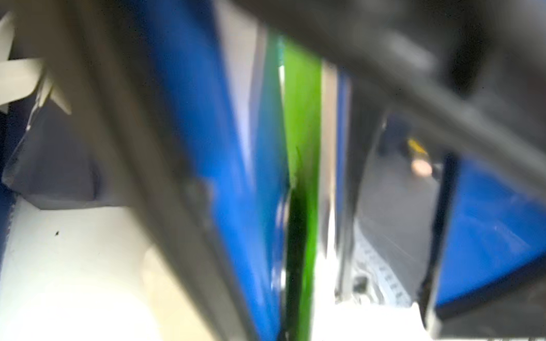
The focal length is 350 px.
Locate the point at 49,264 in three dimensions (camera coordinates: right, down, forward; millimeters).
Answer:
(-177, 70, 292)

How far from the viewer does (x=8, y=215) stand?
0.835ft

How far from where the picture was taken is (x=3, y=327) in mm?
274

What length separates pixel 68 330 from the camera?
0.28 metres

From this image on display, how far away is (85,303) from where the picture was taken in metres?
0.29

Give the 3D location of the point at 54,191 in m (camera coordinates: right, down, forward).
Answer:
(-0.151, 0.013, 0.251)

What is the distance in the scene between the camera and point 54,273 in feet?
0.95

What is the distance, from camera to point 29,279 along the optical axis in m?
0.29

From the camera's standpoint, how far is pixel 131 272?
0.30 m

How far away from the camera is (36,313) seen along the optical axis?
0.922 ft

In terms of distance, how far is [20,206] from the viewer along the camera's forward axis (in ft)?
0.98
